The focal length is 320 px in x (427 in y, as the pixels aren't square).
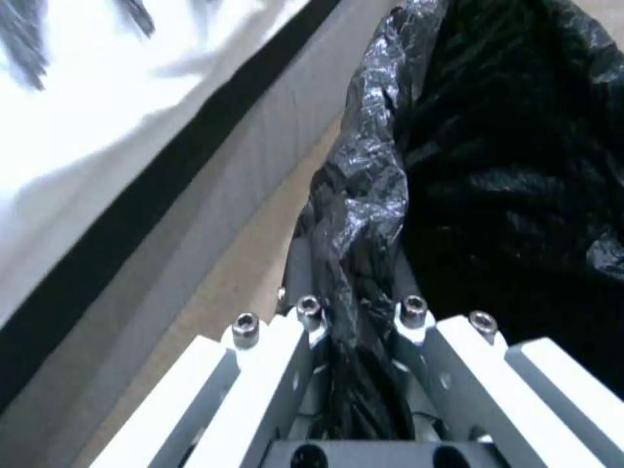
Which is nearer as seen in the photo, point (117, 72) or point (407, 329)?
point (407, 329)

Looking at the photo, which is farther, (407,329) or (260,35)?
(260,35)

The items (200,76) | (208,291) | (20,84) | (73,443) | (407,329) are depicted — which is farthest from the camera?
(208,291)

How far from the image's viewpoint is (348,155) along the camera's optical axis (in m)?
0.110

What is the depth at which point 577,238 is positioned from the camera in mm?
184

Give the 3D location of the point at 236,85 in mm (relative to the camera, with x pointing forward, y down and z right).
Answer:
(437, -153, -103)

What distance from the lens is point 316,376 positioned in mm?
93

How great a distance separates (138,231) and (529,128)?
0.358 metres

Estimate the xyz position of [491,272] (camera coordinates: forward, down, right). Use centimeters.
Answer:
(21.4, 1.9, 12.2)

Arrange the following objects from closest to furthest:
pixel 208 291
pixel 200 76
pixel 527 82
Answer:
pixel 527 82
pixel 200 76
pixel 208 291

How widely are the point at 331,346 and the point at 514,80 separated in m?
0.157

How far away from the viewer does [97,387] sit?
39.9 cm

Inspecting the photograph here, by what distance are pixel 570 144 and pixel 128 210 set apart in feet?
1.174

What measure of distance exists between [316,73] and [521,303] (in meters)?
0.565

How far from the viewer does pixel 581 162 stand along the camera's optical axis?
175 millimetres

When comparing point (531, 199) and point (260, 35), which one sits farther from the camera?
point (260, 35)

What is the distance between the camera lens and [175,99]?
12.25 inches

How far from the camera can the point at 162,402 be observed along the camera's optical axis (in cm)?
6.8

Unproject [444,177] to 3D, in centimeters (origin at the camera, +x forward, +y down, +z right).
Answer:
(20.2, -2.7, 8.5)

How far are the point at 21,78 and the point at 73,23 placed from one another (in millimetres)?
55

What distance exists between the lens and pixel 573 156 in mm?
177

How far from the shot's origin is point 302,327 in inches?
3.35

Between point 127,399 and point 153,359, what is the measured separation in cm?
5.4
